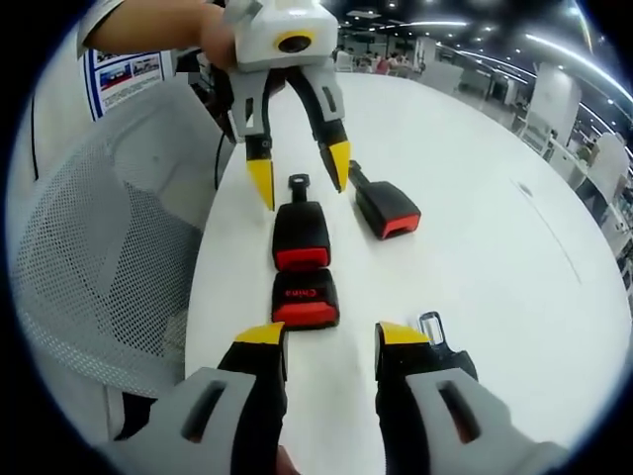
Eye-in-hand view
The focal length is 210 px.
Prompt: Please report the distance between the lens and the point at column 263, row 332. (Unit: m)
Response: Approximately 0.095 m

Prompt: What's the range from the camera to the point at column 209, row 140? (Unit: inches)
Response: Approximately 12.4 in

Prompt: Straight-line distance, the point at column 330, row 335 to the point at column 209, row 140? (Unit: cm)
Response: Approximately 37.1 cm

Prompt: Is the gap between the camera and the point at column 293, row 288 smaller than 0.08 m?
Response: Nope

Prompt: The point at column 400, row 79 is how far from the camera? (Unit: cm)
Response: Approximately 108.9 cm

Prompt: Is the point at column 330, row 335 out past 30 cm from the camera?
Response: Nope

